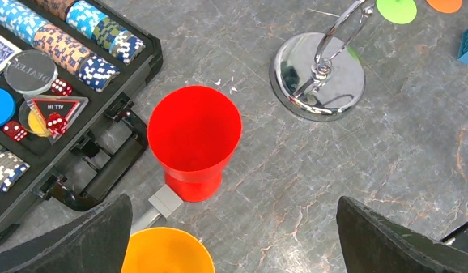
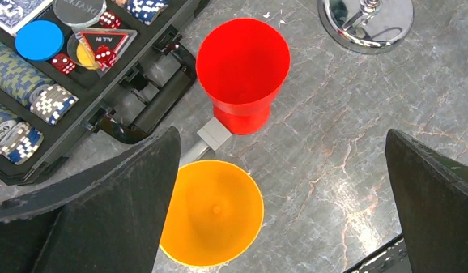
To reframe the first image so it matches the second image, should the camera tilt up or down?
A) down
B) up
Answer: A)
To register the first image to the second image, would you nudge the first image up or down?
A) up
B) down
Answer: A)
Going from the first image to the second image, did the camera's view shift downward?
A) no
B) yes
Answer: B)
